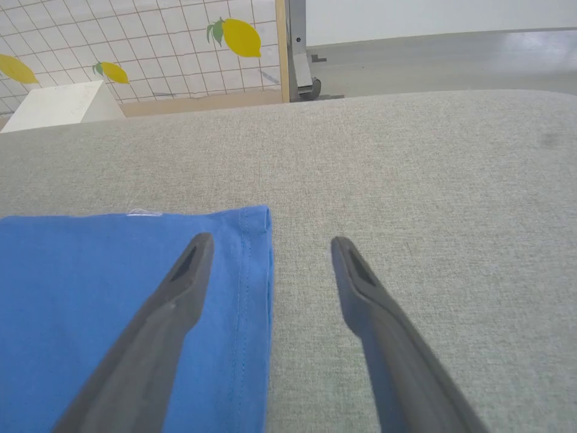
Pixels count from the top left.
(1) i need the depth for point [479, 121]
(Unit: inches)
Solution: ~10.0 in
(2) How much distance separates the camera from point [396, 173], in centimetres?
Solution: ~21.9 cm
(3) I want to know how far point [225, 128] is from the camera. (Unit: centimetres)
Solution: ~26.6 cm
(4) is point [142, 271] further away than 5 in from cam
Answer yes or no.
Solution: Yes
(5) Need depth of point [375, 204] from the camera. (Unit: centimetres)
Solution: ~20.2 cm
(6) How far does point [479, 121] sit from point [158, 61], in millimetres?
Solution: ~713 mm
